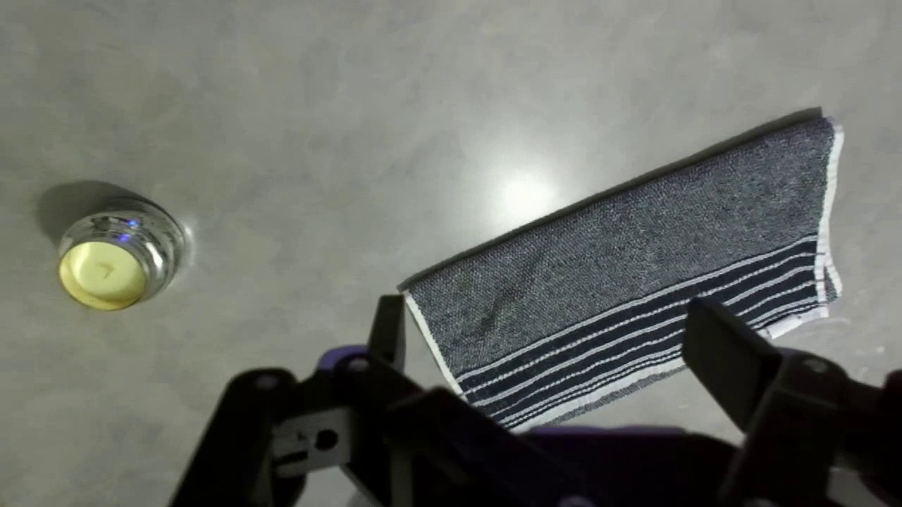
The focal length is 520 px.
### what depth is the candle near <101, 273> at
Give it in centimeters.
Maybe 37.7 centimeters.

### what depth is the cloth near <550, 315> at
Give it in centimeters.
Maybe 52.1 centimeters.

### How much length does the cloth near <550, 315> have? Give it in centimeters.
I'd guess 43.7 centimeters.

